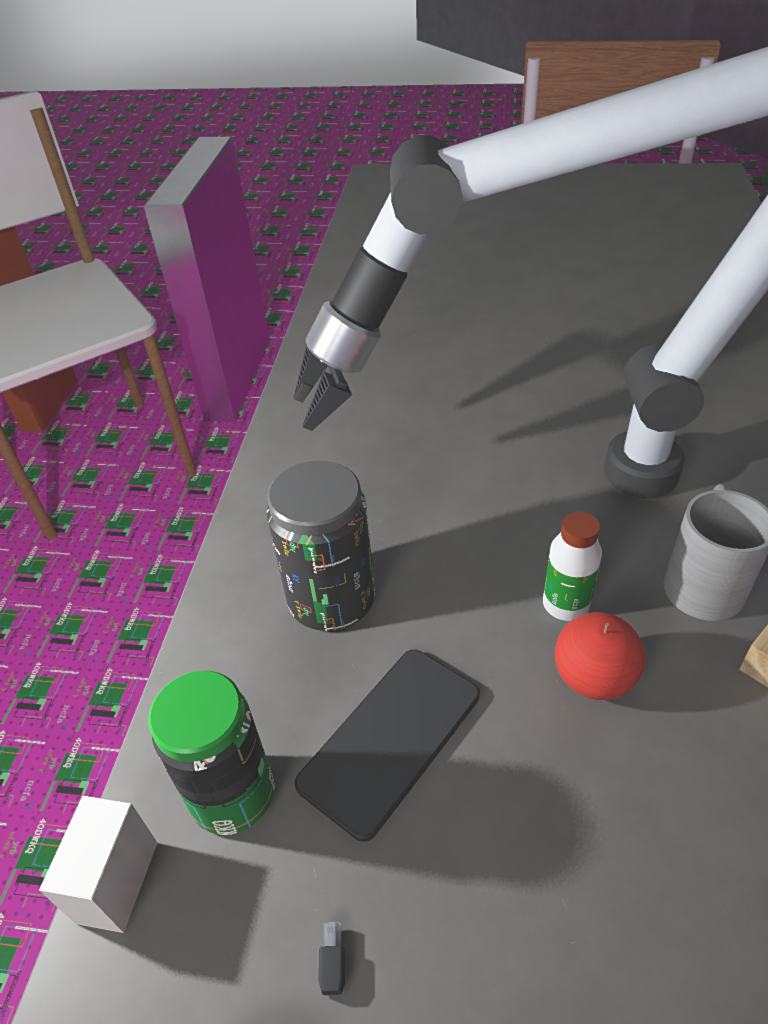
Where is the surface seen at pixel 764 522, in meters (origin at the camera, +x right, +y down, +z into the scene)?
(0.325, 0.009, 0.653)

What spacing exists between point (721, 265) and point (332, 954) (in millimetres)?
613

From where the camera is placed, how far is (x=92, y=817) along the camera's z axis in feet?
1.695

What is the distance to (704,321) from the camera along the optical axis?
669 millimetres

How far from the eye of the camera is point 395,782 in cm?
58.6

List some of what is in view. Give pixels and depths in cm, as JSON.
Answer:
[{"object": "phone", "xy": [386, 744], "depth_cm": 60.8}]

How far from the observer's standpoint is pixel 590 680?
1.961ft

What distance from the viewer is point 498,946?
0.511 metres

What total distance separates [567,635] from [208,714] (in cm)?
29.0

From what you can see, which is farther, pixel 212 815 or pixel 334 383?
pixel 334 383

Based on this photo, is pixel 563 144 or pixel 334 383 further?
pixel 334 383

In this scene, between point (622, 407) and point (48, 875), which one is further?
point (622, 407)

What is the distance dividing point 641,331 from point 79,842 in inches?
34.30

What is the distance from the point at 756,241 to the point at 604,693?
0.385 metres

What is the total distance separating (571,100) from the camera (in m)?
1.805

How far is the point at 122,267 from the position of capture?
2.894m

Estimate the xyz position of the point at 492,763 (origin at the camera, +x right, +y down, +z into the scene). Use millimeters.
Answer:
(85, 198, 601)

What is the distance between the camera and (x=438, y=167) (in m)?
0.613
